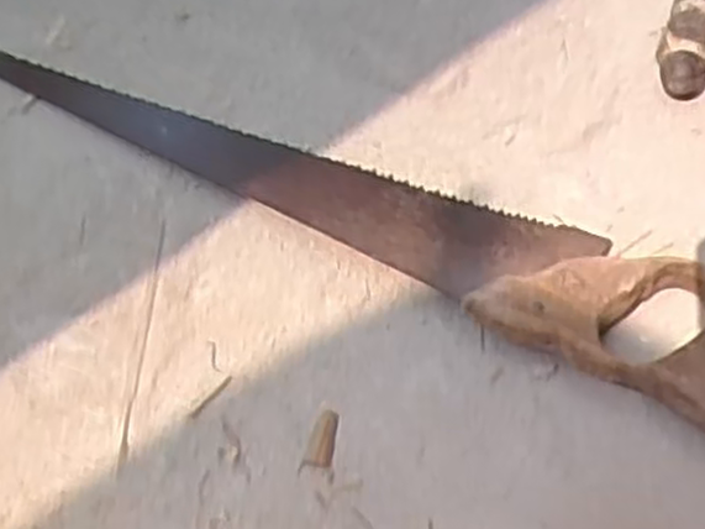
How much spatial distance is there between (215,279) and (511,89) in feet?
0.67

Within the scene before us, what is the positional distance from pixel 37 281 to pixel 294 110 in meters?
0.17

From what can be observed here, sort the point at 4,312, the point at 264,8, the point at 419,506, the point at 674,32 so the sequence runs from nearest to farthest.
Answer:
the point at 419,506 < the point at 4,312 < the point at 674,32 < the point at 264,8

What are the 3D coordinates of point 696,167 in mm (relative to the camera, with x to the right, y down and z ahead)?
(187, -53, 498)

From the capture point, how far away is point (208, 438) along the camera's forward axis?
0.44 metres

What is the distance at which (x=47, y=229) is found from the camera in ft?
1.64

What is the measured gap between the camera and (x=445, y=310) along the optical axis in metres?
0.46

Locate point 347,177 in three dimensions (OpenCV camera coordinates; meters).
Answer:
(-0.003, -0.047, 0.498)

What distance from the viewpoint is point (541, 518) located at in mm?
414

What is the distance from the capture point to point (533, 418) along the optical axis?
0.43 m

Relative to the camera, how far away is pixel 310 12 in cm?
58.2

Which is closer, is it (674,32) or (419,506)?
(419,506)

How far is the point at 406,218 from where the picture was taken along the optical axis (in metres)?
0.48

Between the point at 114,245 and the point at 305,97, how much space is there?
0.14 m

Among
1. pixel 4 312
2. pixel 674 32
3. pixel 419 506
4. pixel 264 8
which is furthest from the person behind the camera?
pixel 264 8

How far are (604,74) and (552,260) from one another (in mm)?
136

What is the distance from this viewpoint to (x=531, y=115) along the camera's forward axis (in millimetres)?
525

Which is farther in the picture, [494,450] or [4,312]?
[4,312]

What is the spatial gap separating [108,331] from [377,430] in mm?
144

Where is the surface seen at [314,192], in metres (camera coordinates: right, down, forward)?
(-0.020, -0.038, 0.484)

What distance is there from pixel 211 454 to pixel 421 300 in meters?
0.13

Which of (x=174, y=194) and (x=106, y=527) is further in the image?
(x=174, y=194)

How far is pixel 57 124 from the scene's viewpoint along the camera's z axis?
1.751 feet
